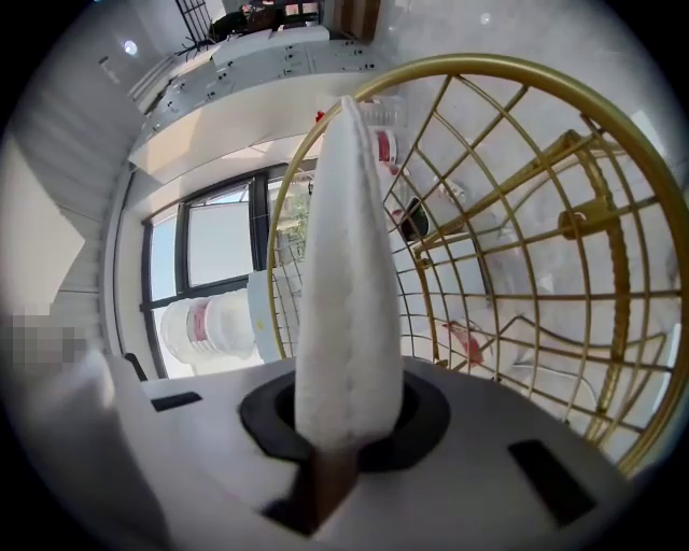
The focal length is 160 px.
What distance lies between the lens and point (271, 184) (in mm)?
1247

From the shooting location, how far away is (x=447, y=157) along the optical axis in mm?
537

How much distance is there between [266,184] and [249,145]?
0.353 m

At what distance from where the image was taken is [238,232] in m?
1.160

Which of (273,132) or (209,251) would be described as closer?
(273,132)

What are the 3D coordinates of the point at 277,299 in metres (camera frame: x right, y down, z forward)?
(-0.178, 0.067, 0.378)

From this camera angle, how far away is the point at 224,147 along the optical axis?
758 mm

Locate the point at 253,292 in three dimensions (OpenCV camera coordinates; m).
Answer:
(-0.287, 0.059, 0.443)

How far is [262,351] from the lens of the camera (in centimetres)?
42.1

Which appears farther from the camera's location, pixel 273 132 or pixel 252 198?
pixel 252 198

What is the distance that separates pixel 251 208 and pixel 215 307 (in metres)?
0.898

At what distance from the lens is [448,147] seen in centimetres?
51.0

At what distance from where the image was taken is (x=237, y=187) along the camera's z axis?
1.110 metres

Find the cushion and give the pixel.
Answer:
[350, 269]

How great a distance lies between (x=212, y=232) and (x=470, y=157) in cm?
175.0

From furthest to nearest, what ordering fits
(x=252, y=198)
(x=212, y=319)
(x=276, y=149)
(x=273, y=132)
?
(x=252, y=198)
(x=276, y=149)
(x=273, y=132)
(x=212, y=319)

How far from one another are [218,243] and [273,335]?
1.185m

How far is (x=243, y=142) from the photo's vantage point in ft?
2.572
